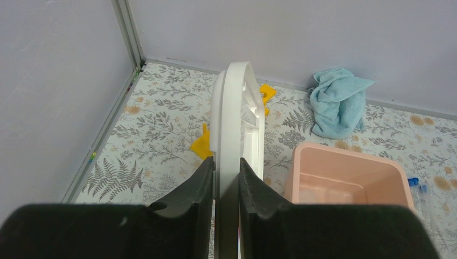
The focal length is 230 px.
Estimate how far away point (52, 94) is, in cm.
43.3
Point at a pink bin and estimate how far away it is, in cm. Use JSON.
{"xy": [337, 176], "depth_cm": 51.0}
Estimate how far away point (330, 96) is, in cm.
63.1
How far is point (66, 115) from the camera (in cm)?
48.1
